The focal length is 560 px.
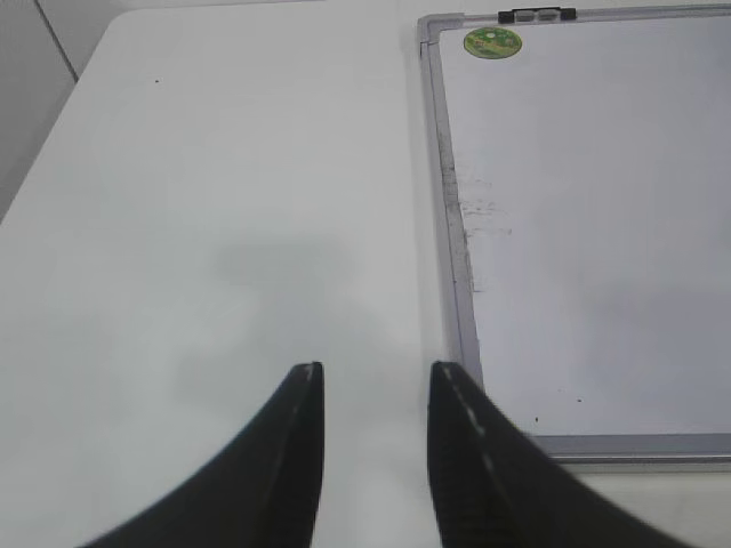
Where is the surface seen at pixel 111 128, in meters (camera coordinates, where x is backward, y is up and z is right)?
(-0.514, 0.115, -0.231)

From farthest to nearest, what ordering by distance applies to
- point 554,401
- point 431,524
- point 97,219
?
point 97,219, point 554,401, point 431,524

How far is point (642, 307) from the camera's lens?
14.18 inches

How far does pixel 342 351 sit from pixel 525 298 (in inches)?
4.94

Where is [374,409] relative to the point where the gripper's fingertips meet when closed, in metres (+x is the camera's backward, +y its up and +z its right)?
(-0.210, -0.055, 0.002)

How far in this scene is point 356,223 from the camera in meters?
0.424

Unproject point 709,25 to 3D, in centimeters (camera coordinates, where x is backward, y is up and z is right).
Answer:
(-55.3, 22.5, 33.6)

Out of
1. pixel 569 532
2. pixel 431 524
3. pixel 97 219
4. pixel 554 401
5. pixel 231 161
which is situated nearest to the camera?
pixel 569 532

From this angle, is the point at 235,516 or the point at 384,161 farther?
the point at 384,161

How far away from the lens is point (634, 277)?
37.5 cm

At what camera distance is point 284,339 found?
364mm

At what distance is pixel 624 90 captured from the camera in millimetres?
499

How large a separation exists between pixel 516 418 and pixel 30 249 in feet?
1.206

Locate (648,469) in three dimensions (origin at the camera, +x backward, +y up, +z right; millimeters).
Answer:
(-299, -113, 149)

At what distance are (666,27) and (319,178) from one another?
0.382m

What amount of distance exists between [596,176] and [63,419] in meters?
0.404

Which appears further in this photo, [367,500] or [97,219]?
[97,219]

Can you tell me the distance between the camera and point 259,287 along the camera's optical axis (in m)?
0.392

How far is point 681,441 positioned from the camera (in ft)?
1.006

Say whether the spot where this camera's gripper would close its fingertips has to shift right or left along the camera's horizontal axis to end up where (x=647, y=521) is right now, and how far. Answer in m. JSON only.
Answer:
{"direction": "right", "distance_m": 0.138}

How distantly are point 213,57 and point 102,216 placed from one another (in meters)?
0.223

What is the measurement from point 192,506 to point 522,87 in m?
0.507

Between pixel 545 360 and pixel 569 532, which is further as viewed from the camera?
pixel 545 360

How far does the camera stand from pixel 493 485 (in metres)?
0.074

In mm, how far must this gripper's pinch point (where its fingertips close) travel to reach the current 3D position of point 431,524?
200

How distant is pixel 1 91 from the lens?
51.5 cm

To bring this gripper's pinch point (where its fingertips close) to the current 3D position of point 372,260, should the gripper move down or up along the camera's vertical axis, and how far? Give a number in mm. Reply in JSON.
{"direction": "up", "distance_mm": 32}
